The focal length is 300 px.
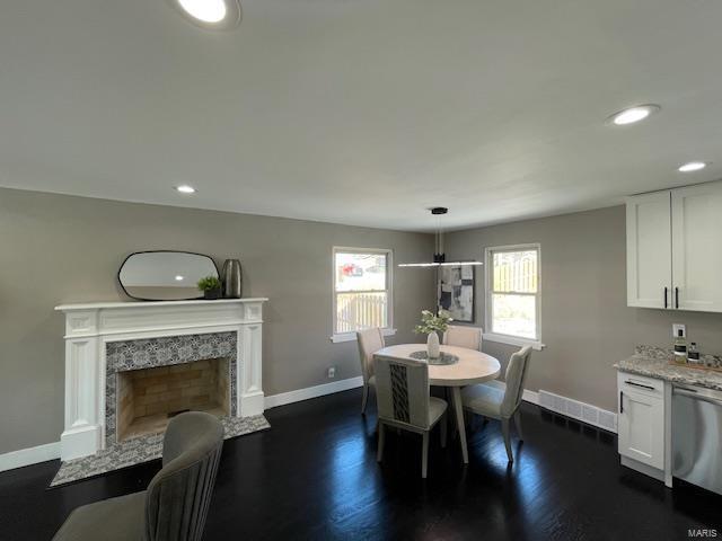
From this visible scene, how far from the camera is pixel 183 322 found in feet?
10.6

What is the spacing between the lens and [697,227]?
8.28 ft

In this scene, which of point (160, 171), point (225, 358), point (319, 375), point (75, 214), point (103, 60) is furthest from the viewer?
point (319, 375)

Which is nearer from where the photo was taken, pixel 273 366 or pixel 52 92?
pixel 52 92

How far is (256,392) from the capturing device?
11.7ft

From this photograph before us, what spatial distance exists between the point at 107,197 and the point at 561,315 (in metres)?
5.15

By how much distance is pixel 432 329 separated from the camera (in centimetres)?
344

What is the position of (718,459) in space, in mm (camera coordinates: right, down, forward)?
(2645, 1400, 2242)

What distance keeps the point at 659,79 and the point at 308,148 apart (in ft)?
5.17

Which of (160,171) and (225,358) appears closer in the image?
(160,171)

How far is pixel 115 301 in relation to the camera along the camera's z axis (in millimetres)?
3045

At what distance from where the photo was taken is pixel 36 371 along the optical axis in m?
2.72

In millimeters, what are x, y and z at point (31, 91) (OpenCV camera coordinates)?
(-1339, -726, 1229)

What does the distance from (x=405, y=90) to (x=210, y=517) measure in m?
2.86

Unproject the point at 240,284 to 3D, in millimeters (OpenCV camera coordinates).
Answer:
(-1410, 165, 3553)

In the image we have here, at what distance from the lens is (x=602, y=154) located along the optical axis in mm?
1887

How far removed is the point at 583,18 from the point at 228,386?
3.98m

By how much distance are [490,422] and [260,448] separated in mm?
2559

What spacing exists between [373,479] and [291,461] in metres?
0.77

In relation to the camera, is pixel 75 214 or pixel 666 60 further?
pixel 75 214

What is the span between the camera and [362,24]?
2.97 ft

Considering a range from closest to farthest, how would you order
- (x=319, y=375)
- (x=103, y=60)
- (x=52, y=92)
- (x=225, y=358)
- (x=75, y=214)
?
(x=103, y=60) < (x=52, y=92) < (x=75, y=214) < (x=225, y=358) < (x=319, y=375)

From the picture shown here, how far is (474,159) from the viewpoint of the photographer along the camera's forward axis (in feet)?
6.43
